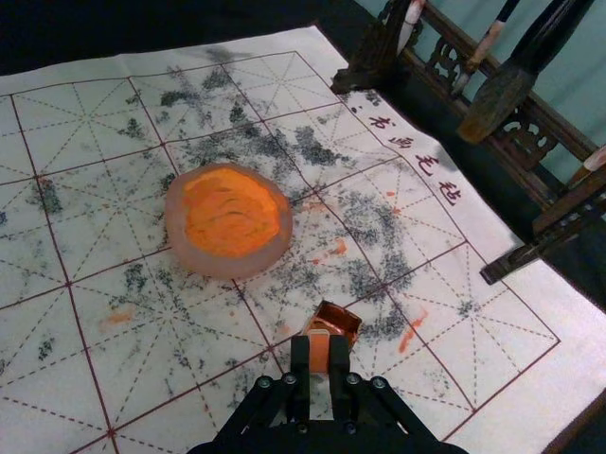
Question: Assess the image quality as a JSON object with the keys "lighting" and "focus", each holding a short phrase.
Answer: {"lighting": "somewhat dim, with dark surroundings", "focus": "slightly soft and grainy, but objects are recognisable"}

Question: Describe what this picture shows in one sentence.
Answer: A black gripper holds a small orange and copper-coloured object above a stained white calligraphy mat with a red grid, near a round dish of orange paint and a dark wooden rack of hanging brushes.

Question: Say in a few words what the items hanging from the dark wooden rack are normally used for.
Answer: Painting or writing calligraphy

Question: Say the depth of the point located at [320, 352]. Measure in mm.
Answer: 153 mm.

Question: I'd like to know the distance between the point located at [348, 324] and the spot at [314, 247]. Measure in mm.
Answer: 79 mm.

